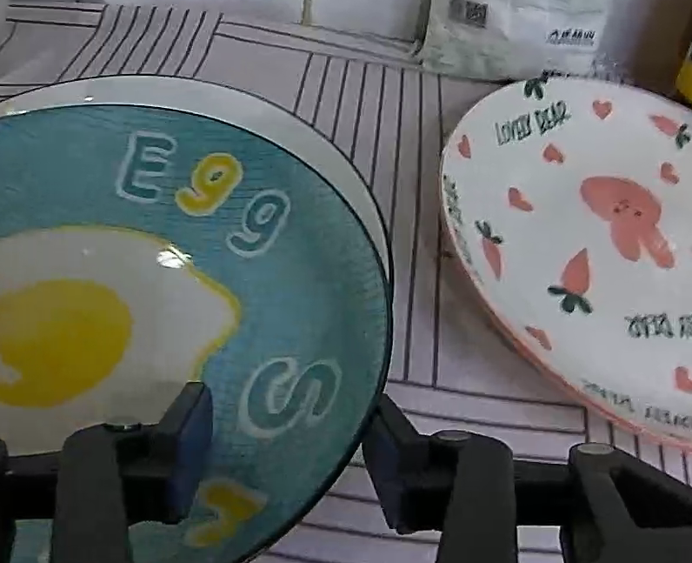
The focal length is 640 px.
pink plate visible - true
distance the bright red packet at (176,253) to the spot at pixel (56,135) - no bright red packet in this image
